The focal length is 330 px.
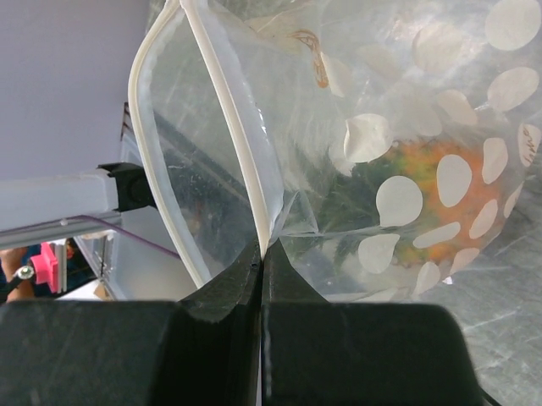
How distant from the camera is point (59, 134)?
2.238 feet

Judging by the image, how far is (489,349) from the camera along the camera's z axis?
1.005ft

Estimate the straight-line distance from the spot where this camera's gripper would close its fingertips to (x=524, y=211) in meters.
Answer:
0.245

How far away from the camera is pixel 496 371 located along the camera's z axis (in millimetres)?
305

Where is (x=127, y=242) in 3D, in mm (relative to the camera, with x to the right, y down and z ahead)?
(-386, 106, 853)

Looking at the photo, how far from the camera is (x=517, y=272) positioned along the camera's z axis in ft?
0.929

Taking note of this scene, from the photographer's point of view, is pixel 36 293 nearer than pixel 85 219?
No

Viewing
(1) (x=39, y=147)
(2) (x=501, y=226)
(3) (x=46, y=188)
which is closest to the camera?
(2) (x=501, y=226)

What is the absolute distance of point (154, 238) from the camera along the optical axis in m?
0.742

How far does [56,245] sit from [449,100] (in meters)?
1.437

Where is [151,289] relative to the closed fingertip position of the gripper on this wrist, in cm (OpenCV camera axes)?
(-29.7, 19.4, 64.5)

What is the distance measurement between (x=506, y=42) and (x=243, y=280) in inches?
11.97

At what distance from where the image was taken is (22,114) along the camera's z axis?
620 mm

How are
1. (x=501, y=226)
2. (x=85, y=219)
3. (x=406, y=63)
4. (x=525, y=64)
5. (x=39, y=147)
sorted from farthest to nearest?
(x=85, y=219) > (x=39, y=147) > (x=406, y=63) > (x=501, y=226) > (x=525, y=64)

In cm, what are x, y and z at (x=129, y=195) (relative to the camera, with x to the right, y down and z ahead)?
(-22.0, -0.8, 49.4)

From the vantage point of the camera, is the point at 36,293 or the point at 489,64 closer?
the point at 489,64

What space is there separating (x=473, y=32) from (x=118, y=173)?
18.10 inches

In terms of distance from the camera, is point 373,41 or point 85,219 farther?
point 85,219

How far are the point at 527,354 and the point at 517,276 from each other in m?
0.070

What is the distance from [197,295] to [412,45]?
320 millimetres

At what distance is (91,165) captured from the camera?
763 mm

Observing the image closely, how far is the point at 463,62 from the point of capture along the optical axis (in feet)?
0.947

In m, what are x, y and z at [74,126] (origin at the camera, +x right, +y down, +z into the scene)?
(-0.427, -0.158, 0.695)

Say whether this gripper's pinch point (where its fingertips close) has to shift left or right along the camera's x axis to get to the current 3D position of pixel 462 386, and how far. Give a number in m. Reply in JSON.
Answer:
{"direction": "right", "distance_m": 0.022}

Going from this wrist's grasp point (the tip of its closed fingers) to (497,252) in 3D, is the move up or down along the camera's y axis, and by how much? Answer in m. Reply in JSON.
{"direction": "down", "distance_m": 0.027}

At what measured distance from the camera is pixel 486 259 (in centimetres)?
29.8

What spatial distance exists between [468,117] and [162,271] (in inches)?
26.07
